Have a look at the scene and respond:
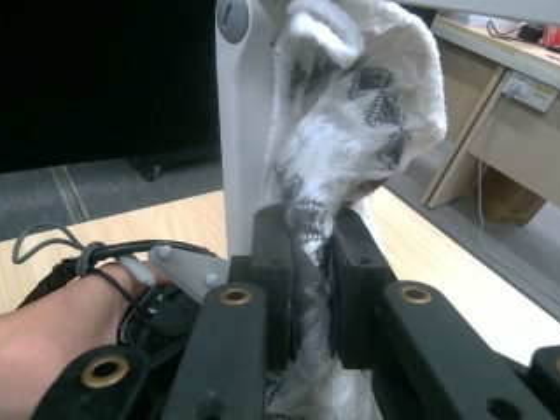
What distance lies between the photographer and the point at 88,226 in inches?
16.01

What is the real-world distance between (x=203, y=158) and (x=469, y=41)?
3.948ft

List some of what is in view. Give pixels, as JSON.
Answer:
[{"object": "cloth", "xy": [354, 123]}]

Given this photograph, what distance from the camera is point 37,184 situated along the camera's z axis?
1373 millimetres

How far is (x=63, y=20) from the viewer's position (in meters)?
0.977

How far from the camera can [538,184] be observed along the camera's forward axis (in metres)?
1.472

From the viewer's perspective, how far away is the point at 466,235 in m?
1.769

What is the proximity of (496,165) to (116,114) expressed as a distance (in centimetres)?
147.2

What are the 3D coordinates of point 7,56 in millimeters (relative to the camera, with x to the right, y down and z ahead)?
(-713, -401, 967)

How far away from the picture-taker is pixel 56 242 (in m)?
0.380

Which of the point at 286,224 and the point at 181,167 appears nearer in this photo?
the point at 286,224

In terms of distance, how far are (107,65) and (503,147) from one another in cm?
148.2

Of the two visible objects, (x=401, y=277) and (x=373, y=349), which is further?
(x=401, y=277)

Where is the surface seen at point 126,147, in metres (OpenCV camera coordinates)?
(-0.549, -0.223, 1.345)

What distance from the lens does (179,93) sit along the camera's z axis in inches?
51.70

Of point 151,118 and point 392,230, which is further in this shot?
point 151,118

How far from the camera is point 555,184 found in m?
1.423

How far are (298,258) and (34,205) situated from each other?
148.3 cm
